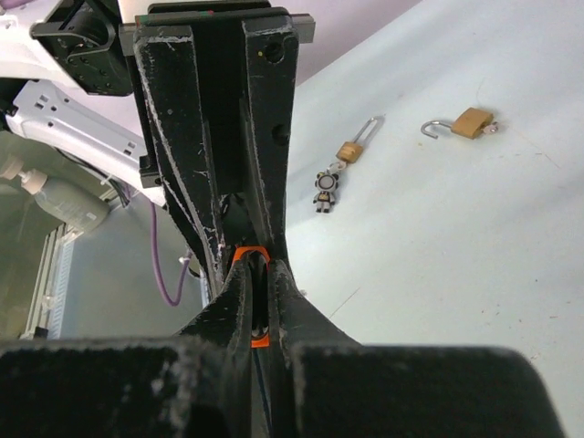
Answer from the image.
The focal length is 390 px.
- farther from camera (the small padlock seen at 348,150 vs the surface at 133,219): The surface at 133,219.
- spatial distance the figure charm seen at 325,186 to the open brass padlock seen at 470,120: 19 cm.
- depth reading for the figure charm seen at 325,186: 54 cm.
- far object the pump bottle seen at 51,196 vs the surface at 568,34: The pump bottle seen at 51,196.
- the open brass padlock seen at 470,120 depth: 48 cm.
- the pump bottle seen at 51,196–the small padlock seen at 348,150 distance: 58 cm.
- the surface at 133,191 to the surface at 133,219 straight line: 8 cm.
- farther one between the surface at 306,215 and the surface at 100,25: The surface at 306,215.
